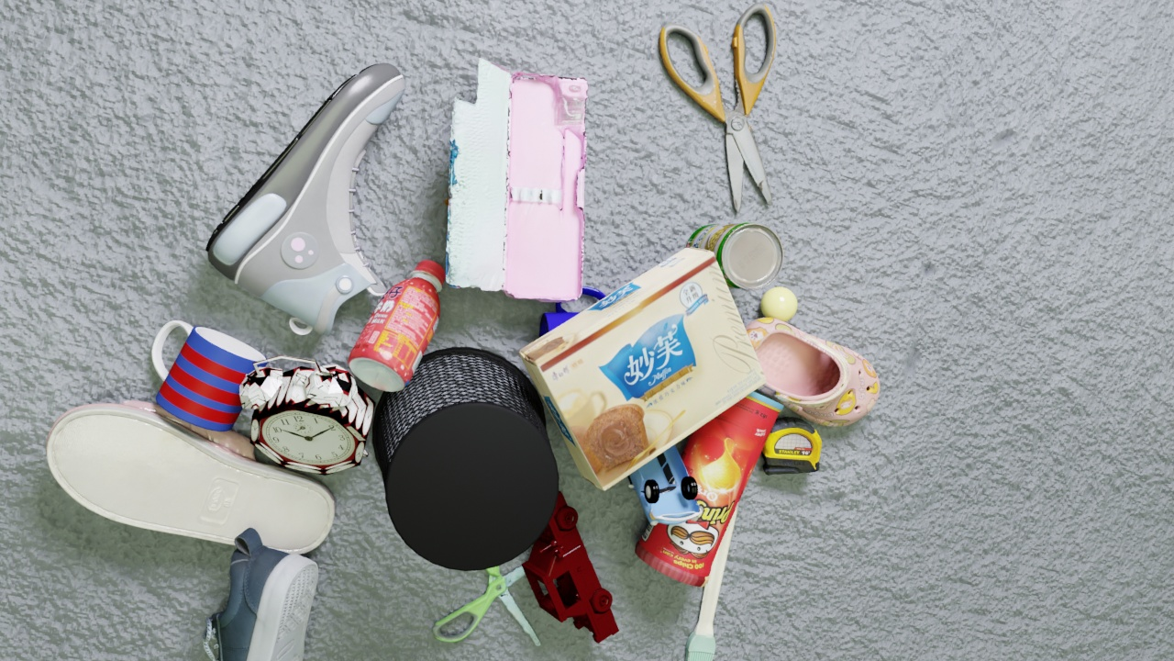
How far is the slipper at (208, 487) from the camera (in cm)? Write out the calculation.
Edges: (51, 427), (316, 548)
Actual span across the view ≈ 28.6 cm
Apparent span = √((316 - 51)² + (548 - 427)²) = 291 px
Focal length ≈ 840 px
Distance from the camera = focal length × actual span / apparent span = 840 × 28.6 / 291 = 82.6 cm
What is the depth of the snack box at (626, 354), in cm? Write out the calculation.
Edges: (556, 424), (739, 312)
Actual span across the view ≈ 20.9 cm
Apparent span = √((739 - 556)² + (424 - 312)²) = 215 px
Distance from the camera = focal length × actual span / apparent span = 840 × 20.9 / 215 = 81.7 cm
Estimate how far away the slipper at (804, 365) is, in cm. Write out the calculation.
Edges: (747, 332), (880, 387)
Actual span across the view ≈ 15.8 cm
Apparent span = √((880 - 747)² + (387 - 332)²) = 144 px
Distance from the camera = focal length × actual span / apparent span = 840 × 15.8 / 144 = 92.2 cm
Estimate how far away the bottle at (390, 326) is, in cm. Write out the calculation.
Edges: (436, 262), (368, 385)
Actual span across the view ≈ 13.9 cm
Apparent span = √((436 - 368)² + (385 - 262)²) = 141 px
Distance from the camera = focal length × actual span / apparent span = 840 × 13.9 / 141 = 82.8 cm
